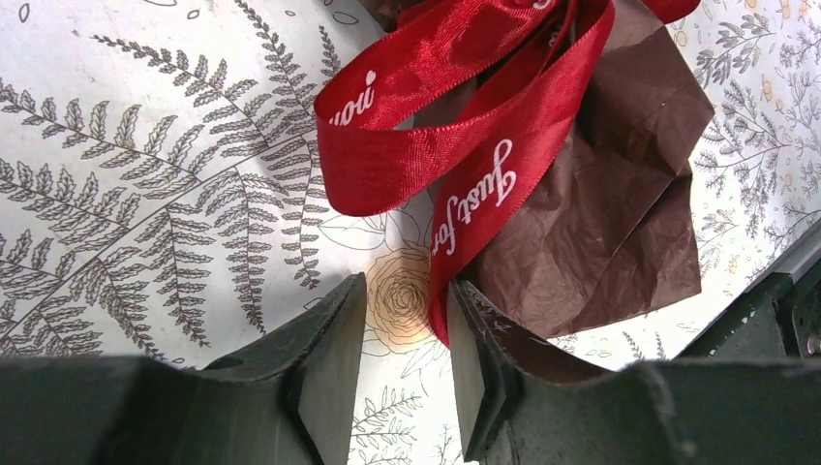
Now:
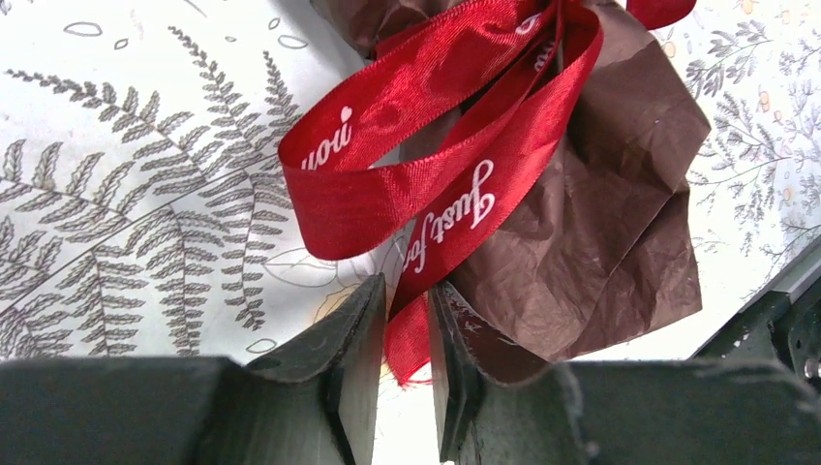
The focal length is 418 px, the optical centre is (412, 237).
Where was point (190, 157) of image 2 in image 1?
[253, 122]
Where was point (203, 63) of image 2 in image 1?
[266, 35]
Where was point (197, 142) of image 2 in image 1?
[259, 109]
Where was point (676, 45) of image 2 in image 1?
[687, 34]
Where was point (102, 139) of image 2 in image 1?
[175, 103]
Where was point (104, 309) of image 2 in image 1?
[176, 263]
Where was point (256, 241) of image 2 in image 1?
[312, 204]
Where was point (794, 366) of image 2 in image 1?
[797, 342]
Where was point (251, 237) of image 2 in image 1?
[308, 200]
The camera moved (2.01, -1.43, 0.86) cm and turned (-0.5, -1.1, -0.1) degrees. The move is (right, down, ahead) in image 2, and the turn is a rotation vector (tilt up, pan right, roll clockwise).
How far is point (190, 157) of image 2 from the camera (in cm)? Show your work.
Match in image 1: (253, 122)
Lens distortion: small
Corrected for the turn = (253, 122) rotated by (0.5, 1.1, 0.1) degrees = (262, 119)
Parallax in x = 262 − 190 = 72 px
Pixels from centre = 262 − 412 = -150 px
Depth = (focal length × move right − pixels from centre × move ahead) ÷ parallax = (418 × 2.01 − (-150) × 0.86) ÷ 72 = (840.18 − (-129)) ÷ 72 = 969.18 ÷ 72 = 13.5 cm
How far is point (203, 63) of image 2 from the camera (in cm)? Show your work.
Match in image 1: (266, 35)
Lens distortion: small
Corrected for the turn = (266, 35) rotated by (0.5, 1.1, 0.1) degrees = (275, 32)
Parallax in x = 275 − 203 = 72 px
Pixels from centre = 275 − 412 = -137 px
Depth = (focal length × move right − pixels from centre × move ahead) ÷ parallax = (418 × 2.01 − (-137) × 0.86) ÷ 72 = (840.18 − (-117.82)) ÷ 72 = 958 ÷ 72 = 13.3 cm
